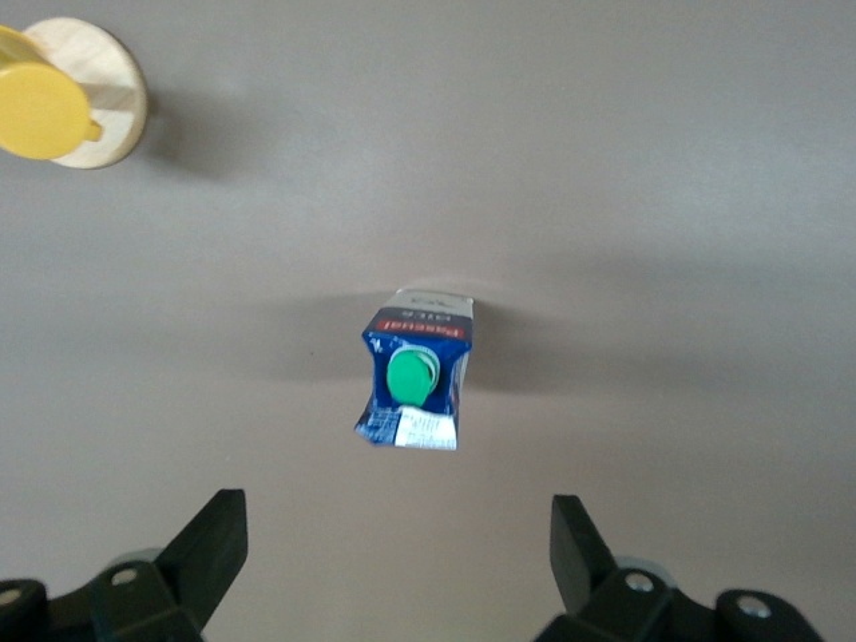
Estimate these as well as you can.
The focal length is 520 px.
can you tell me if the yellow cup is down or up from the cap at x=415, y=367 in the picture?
up
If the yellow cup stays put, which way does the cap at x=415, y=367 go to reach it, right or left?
left
